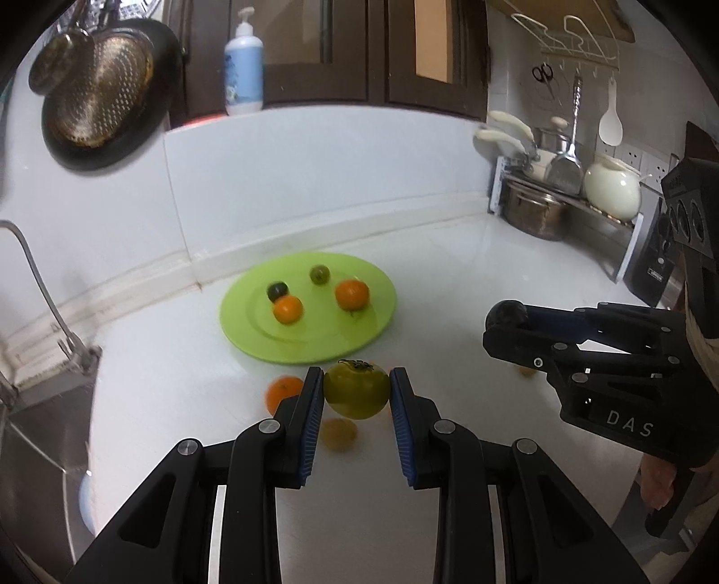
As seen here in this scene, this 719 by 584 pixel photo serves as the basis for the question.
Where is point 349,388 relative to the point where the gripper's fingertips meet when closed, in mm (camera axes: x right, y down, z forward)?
(-3, -2, -24)

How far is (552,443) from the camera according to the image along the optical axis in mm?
185

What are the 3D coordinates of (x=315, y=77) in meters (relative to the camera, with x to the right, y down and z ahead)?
(-0.072, -0.402, 0.362)

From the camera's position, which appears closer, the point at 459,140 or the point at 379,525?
the point at 379,525

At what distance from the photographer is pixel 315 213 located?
45.2 centimetres

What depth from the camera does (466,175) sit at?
0.58 metres

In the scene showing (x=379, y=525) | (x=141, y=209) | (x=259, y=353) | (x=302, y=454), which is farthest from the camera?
(x=141, y=209)

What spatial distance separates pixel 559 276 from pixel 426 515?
1.547 ft

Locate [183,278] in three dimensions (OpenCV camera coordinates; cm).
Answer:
(-27.1, -4.2, 37.0)

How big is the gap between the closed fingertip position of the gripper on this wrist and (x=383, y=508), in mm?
119

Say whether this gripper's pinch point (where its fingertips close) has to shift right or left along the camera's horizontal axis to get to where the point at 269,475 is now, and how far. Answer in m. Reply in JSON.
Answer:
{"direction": "left", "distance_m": 0.023}

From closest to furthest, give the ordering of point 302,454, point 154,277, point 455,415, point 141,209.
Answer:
point 302,454 < point 455,415 < point 141,209 < point 154,277

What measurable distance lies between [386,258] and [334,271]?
10.0 cm

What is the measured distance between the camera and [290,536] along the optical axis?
14.1 cm

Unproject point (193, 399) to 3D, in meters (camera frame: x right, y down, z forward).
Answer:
(-0.164, 0.095, 0.231)

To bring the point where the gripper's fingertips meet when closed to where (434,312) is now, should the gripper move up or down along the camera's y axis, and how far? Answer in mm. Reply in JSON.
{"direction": "up", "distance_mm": 25}

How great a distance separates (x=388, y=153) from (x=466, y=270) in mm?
256

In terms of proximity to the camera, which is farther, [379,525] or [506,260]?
[506,260]

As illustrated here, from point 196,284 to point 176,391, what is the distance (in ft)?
0.68

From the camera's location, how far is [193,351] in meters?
0.28

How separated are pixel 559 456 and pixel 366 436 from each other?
0.602 ft

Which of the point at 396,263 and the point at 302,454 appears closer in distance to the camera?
the point at 302,454

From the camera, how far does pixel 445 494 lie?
0.185 ft

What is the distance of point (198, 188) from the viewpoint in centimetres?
32.5

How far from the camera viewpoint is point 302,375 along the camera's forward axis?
26.3 centimetres

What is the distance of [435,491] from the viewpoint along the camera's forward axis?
0.553 ft

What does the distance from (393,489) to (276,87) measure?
1.825 feet
